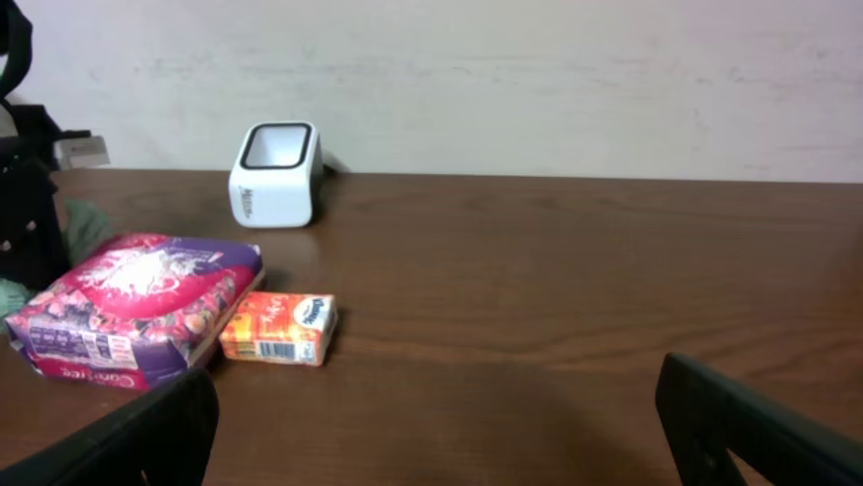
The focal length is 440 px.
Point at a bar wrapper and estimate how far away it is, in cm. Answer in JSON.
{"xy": [279, 326], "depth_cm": 30.6}
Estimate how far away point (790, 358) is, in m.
0.313
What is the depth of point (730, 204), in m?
0.515
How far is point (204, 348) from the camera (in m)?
0.292
